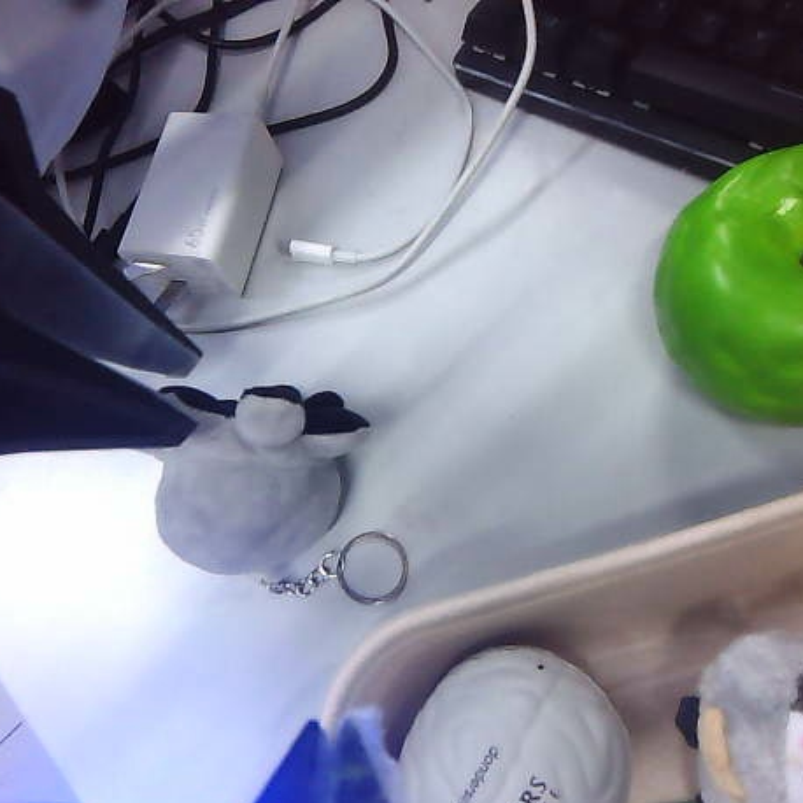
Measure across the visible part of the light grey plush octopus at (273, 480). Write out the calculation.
True size ~ 5.7 cm
Edges: (162, 476), (341, 484)
Apparent size = sqrt((341 - 162)**2 + (484 - 476)**2) = 179 px
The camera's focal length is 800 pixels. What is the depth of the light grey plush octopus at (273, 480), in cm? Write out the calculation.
Distance from the camera = focal length * true size / apparent size = 800 * 5.7 / 179 = 25.5 cm
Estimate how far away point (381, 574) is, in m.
0.28
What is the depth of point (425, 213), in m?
0.33
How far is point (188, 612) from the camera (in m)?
0.29
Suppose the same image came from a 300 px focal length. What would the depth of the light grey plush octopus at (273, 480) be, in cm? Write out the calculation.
Distance from the camera = focal length * true size / apparent size = 300 * 5.7 / 179 = 9.6 cm
